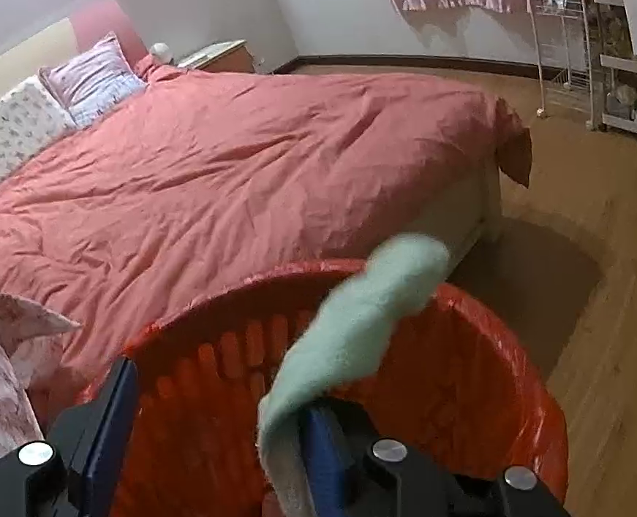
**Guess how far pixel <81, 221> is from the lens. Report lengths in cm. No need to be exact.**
The camera is 110 cm from pixel <81, 221>.

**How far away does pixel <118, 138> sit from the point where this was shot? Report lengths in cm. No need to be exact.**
Maybe 158 cm.

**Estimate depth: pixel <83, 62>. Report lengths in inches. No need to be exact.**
76 in.

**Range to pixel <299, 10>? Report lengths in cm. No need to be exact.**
275 cm, roughly.

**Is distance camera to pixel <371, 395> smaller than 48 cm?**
yes

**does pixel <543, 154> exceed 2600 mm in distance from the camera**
no

